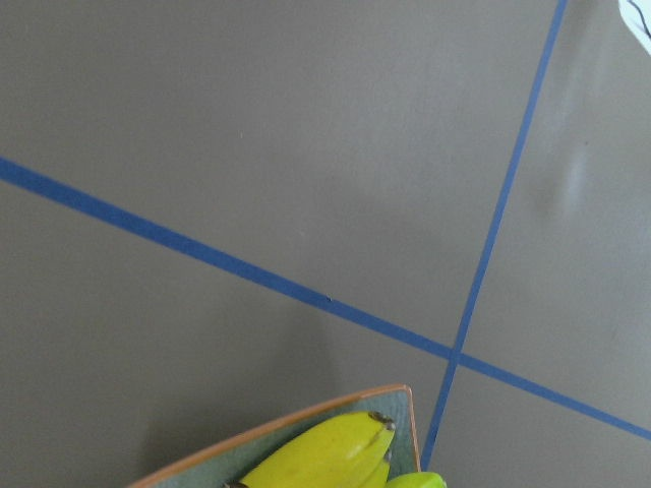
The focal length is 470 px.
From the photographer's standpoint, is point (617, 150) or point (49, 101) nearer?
point (49, 101)

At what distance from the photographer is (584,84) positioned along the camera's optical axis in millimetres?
476

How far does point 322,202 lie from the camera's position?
13.01 inches

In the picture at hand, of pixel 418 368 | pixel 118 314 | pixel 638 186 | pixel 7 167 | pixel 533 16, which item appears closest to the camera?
pixel 7 167

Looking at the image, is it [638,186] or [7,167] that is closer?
[7,167]

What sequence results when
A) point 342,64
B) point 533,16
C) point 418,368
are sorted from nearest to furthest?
point 342,64, point 418,368, point 533,16

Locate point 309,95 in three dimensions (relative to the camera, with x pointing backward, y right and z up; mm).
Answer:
(-323, -11, 103)

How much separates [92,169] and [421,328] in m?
0.262

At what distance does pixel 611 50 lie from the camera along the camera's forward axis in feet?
1.633

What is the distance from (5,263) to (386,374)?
0.259 m

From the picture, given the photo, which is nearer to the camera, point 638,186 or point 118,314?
point 118,314

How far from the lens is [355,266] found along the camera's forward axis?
34.6cm

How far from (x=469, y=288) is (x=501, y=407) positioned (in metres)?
0.120

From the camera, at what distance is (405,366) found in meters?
0.372

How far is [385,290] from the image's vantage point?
360 mm

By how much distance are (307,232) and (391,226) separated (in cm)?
7.2

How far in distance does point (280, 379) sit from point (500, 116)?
0.294 m

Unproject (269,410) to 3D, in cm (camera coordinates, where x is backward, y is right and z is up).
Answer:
(-31.5, -3.8, -10.9)

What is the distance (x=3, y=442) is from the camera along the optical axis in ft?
0.791

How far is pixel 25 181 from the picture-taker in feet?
0.796

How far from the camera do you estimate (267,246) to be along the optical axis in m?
0.310

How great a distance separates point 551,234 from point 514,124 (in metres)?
0.115

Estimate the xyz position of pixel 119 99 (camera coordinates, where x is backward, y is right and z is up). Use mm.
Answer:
(-263, -115, 82)
